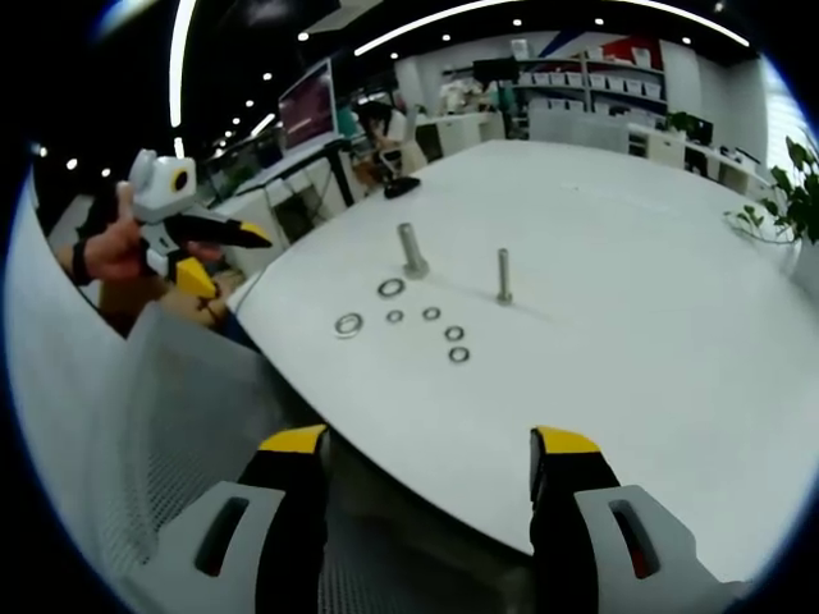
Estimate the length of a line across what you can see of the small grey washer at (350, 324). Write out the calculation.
Physical size ≈ 3.6 cm
Edges: (335, 332), (363, 318)
Apparent size = √((363 − 335)² + (332 − 318)²) = 31 px
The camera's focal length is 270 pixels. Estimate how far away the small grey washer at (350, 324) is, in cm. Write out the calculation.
Distance from the camera = focal length × physical size / apparent size = 270 × 3.6 / 31 = 31.4 cm
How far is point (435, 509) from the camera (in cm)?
15.2
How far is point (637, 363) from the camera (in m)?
0.179
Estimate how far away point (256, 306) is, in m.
0.398
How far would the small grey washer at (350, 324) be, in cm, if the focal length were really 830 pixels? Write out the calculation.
Distance from the camera = focal length × physical size / apparent size = 830 × 3.6 / 31 = 96.4 cm
